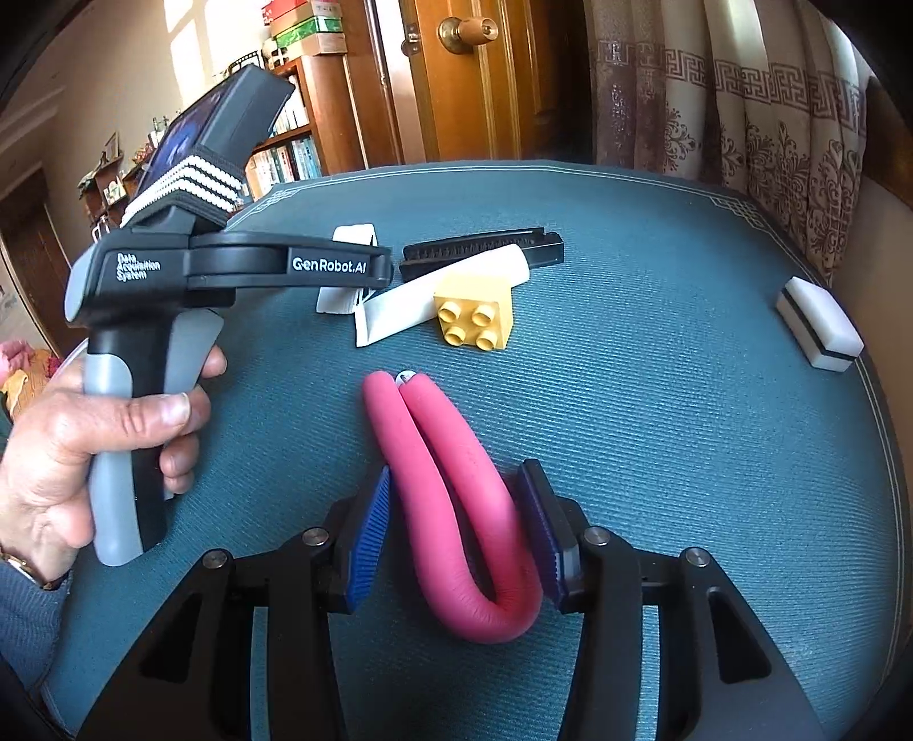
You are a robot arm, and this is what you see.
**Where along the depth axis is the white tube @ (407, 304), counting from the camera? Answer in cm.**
18.0

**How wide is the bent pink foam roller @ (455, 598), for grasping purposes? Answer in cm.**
3.3

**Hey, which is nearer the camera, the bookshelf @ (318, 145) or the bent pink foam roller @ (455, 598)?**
bent pink foam roller

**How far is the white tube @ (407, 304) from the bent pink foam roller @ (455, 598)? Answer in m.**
0.141

